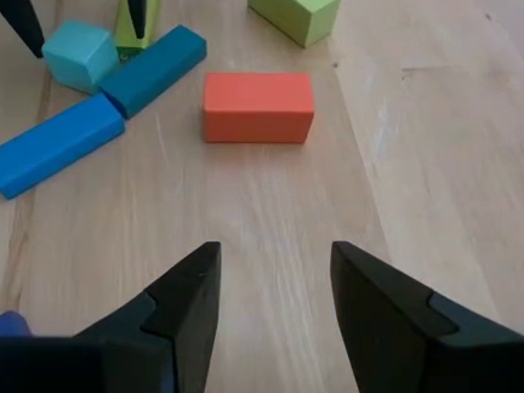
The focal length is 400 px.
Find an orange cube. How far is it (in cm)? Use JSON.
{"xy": [258, 103], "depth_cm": 21.4}
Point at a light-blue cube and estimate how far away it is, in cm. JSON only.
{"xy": [79, 49], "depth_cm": 22.6}
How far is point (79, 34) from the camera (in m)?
0.232
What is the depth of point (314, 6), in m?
0.253
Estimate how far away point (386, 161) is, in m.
0.235
